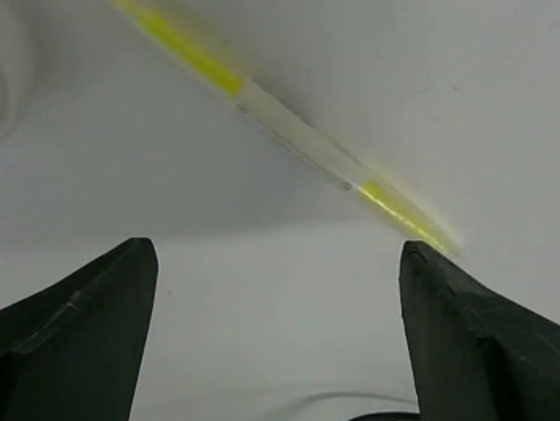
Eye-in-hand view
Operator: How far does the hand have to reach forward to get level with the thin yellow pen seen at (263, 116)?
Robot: Approx. 48 millimetres.
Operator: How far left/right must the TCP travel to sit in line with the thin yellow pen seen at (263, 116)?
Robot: 4 millimetres to the left.
